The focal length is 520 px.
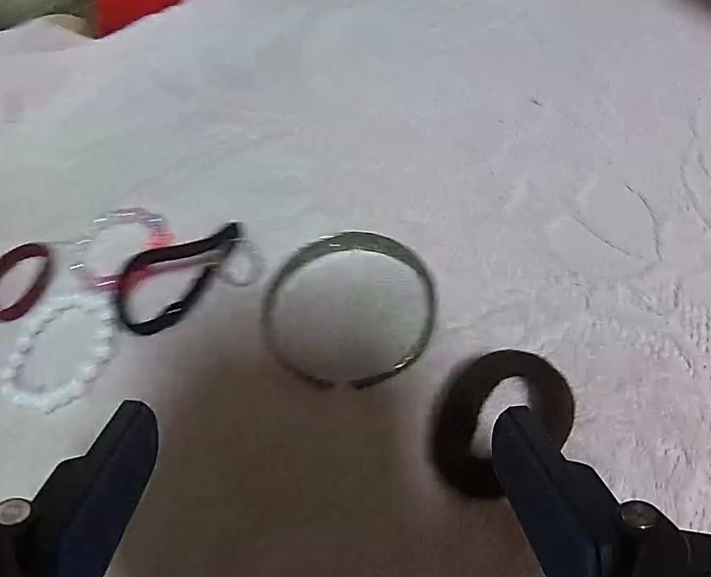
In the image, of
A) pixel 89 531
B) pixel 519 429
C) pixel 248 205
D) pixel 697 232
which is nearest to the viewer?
pixel 89 531

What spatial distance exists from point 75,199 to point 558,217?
251 millimetres

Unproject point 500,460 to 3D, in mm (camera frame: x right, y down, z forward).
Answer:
(32, 37, 104)

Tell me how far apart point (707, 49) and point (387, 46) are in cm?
20.8

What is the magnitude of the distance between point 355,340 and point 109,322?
0.346ft

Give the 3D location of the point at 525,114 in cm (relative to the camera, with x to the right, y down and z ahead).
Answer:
(8.2, -8.2, 22.9)

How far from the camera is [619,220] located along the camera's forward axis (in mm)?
183

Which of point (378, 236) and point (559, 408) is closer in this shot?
point (559, 408)

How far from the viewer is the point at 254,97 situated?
0.28m

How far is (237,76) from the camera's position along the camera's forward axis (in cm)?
30.5

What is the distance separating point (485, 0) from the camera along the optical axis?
0.31m

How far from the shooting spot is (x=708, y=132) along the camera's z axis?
201 mm

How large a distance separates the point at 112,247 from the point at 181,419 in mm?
103

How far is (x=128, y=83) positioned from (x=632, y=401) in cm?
38.2

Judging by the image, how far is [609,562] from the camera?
0.07 m

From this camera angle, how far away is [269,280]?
0.20 m

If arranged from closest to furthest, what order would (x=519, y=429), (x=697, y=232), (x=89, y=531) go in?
(x=89, y=531), (x=519, y=429), (x=697, y=232)

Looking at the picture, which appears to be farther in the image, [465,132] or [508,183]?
[465,132]

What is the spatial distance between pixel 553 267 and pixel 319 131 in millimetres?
134

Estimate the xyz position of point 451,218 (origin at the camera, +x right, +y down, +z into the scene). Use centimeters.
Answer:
(3.8, -2.7, 20.0)

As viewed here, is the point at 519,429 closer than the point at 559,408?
Yes

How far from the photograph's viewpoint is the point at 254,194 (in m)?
0.23

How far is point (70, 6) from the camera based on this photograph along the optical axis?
77.3 cm
